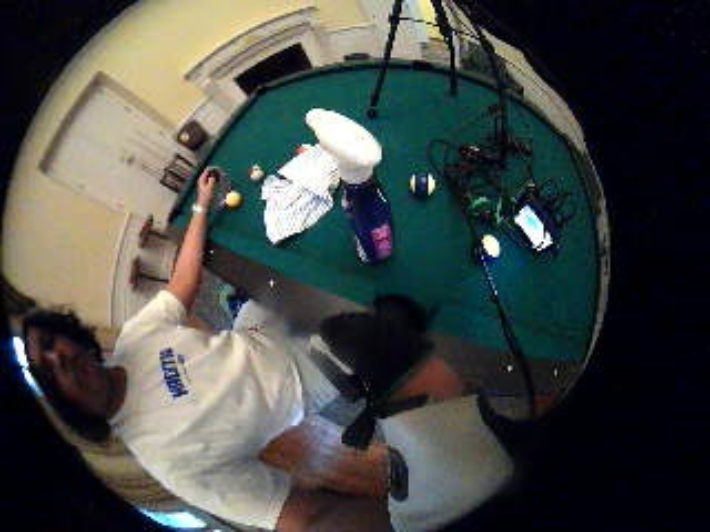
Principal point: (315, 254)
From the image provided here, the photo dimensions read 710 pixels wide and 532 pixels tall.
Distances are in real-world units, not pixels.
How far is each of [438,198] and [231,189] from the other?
2.370ft

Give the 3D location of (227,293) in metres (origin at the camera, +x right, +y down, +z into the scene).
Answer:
(-0.590, 0.266, 1.069)

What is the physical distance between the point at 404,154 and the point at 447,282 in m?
0.354

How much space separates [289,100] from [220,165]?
51.9 centimetres

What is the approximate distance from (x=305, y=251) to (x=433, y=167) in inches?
15.88

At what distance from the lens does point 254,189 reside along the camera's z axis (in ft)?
1.931

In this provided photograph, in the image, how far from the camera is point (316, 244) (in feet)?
1.419

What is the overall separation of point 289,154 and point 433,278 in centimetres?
59.9

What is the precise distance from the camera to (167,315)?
39.0 cm

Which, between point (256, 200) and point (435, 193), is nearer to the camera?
point (435, 193)

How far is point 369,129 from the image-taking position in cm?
46.8

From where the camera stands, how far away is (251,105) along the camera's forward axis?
935 millimetres

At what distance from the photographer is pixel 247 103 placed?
0.915 metres

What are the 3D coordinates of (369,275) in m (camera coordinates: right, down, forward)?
(0.118, 0.047, 0.361)

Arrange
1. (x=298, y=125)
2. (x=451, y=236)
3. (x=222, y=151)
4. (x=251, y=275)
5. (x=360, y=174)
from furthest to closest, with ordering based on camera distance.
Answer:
(x=222, y=151) > (x=298, y=125) > (x=251, y=275) > (x=451, y=236) > (x=360, y=174)

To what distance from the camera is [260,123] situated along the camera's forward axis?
75.8 cm

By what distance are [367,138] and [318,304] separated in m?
0.305

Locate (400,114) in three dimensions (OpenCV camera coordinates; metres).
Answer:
(0.292, -0.482, 0.440)

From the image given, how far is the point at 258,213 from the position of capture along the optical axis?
1.778ft

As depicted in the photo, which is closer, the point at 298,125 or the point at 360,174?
the point at 360,174

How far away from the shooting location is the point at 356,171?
146 mm

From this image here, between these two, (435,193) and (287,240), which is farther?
(287,240)

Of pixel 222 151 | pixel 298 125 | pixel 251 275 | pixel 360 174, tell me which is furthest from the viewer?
pixel 222 151
